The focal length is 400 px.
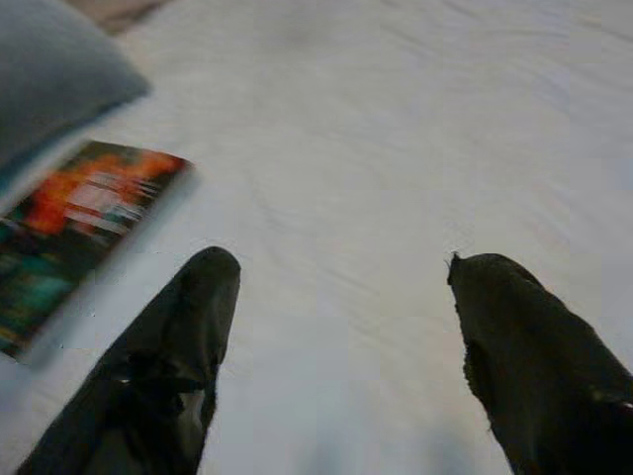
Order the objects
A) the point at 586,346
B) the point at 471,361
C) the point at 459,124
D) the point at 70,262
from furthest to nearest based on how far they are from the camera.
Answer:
1. the point at 459,124
2. the point at 70,262
3. the point at 471,361
4. the point at 586,346

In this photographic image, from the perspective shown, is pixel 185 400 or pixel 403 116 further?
pixel 403 116

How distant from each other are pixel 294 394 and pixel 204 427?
189 mm

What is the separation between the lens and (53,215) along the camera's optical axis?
0.358 metres

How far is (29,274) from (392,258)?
29.0cm

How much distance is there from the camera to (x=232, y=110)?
1.528ft

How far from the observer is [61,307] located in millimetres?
290

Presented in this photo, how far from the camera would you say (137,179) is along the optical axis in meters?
0.371

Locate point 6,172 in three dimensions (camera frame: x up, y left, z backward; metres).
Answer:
(0.066, 0.323, -0.412)

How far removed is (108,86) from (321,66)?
0.263 metres

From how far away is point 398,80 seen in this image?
1.569 ft

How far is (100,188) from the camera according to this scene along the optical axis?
0.372 metres

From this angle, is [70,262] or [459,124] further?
[459,124]

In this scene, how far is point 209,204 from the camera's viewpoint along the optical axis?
36.3 centimetres

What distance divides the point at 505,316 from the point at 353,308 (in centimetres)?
20.8

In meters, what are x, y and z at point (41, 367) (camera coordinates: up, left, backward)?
(-0.096, 0.197, -0.284)

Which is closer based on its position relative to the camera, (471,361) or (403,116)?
(471,361)

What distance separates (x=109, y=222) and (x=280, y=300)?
0.561ft

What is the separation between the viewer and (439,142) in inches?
15.40

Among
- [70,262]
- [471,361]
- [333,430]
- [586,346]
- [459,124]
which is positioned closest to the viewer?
[586,346]

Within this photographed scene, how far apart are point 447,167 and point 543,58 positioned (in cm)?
24.9

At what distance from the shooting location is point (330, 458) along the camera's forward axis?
0.227 m

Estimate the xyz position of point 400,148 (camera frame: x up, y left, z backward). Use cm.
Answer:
(8.6, -8.6, -39.0)
